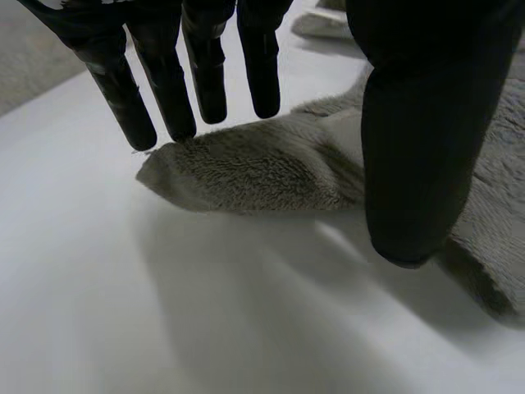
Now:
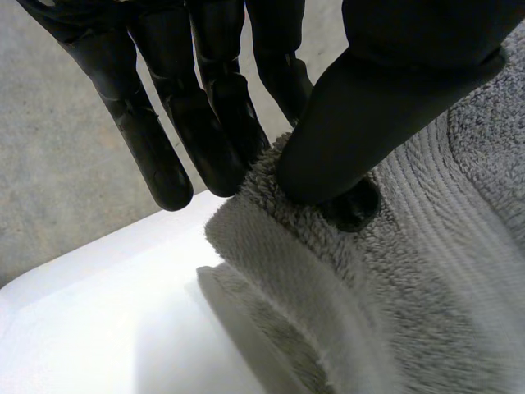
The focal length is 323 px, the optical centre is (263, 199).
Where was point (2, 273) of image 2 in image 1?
out of view
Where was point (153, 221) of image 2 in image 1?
[59, 93]
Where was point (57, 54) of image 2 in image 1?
out of view
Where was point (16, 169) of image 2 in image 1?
out of view
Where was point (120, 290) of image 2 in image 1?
[27, 170]
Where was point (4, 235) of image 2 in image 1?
out of view
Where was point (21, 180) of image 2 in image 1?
out of view
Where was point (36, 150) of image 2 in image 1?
out of view
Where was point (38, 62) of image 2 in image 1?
out of view
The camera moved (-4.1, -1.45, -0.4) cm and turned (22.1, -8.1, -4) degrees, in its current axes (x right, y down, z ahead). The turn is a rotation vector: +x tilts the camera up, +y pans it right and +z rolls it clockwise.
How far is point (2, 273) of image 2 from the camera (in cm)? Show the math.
Match in image 1: out of view, so can't triangulate
Estimated depth ~ 51.7 cm
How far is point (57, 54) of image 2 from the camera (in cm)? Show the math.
Match in image 1: out of view, so can't triangulate
Estimated depth ~ 48.8 cm
